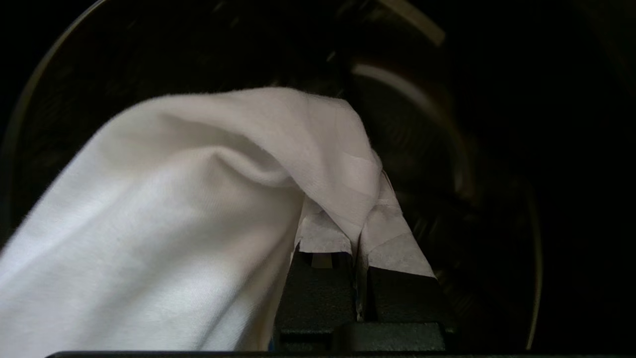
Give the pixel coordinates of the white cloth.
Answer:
(174, 208)

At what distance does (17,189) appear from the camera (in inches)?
10.20
